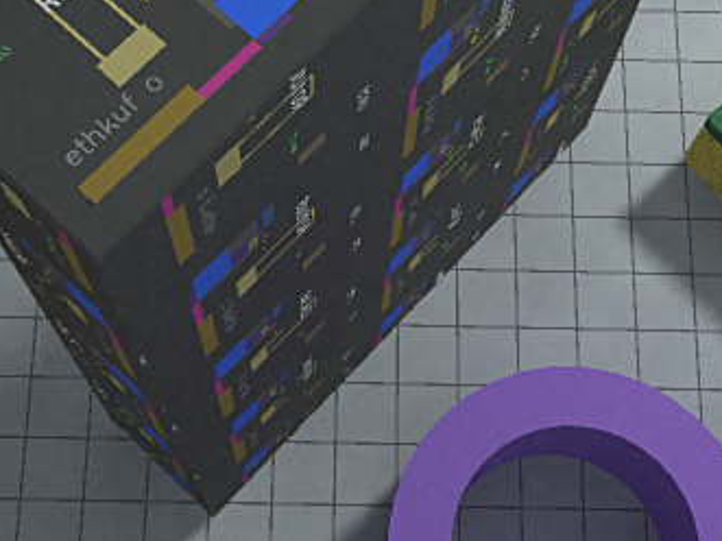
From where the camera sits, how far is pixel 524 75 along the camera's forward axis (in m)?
0.39

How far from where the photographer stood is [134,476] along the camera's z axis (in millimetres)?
499

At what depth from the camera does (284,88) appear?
247 mm

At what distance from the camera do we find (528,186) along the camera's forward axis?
0.53 metres

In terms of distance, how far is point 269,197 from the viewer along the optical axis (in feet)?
0.93

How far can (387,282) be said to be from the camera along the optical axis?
44.4 centimetres

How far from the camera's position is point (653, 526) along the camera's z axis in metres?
0.50

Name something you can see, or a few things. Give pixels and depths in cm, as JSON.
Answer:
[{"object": "box", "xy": [317, 51], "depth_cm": 24.8}]

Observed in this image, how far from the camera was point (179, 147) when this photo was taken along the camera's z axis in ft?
0.79
